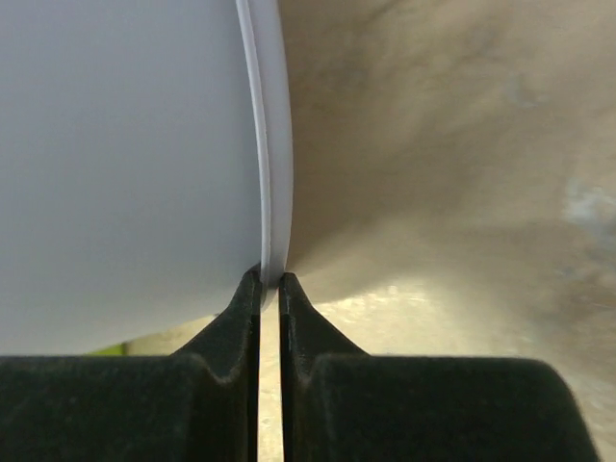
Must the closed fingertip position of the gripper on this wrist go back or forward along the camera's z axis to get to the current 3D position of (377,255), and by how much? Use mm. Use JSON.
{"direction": "forward", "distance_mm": 24}

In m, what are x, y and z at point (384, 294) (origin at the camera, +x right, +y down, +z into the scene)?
(0.031, 0.026, 0.172)

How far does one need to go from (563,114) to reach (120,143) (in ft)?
0.430

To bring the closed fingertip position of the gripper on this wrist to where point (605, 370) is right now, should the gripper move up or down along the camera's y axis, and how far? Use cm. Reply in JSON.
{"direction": "down", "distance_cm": 2.2}

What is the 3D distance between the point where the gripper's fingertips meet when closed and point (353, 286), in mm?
47

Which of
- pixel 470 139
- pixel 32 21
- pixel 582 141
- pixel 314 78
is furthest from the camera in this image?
pixel 314 78

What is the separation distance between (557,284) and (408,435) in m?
0.120

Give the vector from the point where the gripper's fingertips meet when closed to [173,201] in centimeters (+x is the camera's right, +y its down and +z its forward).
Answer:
(-3.0, -2.7, -1.8)

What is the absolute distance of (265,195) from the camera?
12.5 centimetres

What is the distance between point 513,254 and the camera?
13.8cm

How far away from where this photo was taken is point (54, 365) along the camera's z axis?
0.033 metres

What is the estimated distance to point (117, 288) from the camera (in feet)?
0.461

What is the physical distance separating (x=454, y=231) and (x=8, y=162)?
146 millimetres

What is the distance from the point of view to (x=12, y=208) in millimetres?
120

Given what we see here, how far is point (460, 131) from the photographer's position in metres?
0.148

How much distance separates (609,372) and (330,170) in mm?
120

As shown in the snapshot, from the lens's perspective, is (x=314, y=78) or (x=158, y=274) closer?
(x=158, y=274)

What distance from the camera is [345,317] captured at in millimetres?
186

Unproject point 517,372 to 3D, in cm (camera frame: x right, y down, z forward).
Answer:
(1.7, 1.2, 3.5)

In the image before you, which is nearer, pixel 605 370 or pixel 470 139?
pixel 605 370

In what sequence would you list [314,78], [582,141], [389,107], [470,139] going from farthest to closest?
[314,78] → [389,107] → [470,139] → [582,141]

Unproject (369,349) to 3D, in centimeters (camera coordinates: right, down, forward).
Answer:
(2.6, 5.0, 17.8)

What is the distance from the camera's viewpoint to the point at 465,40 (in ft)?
0.476

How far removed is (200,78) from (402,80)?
0.265 ft

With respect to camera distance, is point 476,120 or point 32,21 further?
point 476,120

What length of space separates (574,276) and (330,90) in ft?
0.383

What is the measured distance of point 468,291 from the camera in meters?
0.149
